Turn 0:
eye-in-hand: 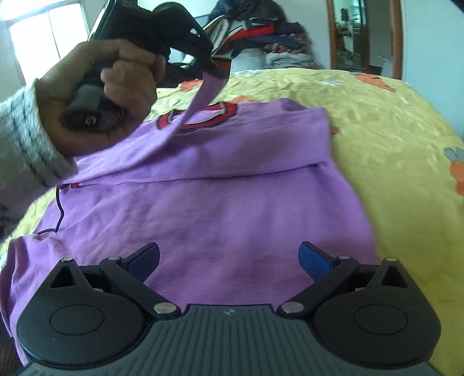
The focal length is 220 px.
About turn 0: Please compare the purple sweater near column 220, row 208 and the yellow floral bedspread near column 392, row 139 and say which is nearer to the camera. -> purple sweater
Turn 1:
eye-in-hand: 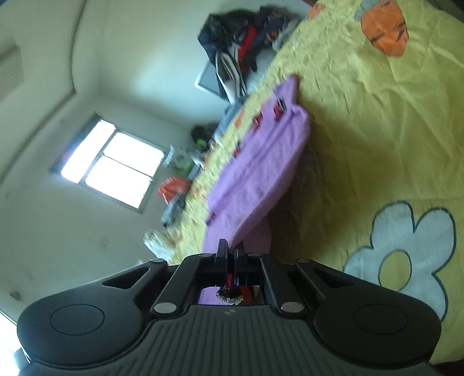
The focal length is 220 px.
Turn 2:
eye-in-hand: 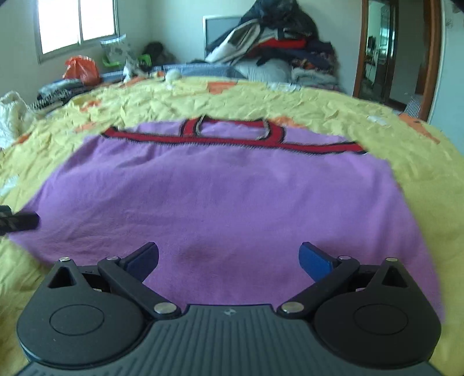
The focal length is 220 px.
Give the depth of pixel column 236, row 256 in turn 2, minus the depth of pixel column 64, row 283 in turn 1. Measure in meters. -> -1.627
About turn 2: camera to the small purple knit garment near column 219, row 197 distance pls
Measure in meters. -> 0.222
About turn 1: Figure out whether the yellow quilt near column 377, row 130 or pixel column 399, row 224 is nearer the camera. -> pixel column 399, row 224
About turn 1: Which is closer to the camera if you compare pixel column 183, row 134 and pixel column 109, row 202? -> pixel column 109, row 202
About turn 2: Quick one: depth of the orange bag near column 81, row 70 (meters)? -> 1.104
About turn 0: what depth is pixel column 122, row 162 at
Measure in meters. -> 0.334
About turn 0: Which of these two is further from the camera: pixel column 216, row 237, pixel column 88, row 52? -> pixel column 216, row 237
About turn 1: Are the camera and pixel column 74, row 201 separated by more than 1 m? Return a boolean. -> True
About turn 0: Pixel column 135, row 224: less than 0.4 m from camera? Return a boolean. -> True
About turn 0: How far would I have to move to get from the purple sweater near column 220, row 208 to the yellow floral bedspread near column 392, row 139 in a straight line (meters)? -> 0.279
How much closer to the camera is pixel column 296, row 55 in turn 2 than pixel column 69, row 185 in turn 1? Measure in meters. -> 0.762
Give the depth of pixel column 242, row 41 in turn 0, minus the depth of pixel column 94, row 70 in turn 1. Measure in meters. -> -0.884
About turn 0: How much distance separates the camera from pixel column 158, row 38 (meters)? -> 0.162
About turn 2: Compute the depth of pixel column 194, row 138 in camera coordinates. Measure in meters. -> 0.322
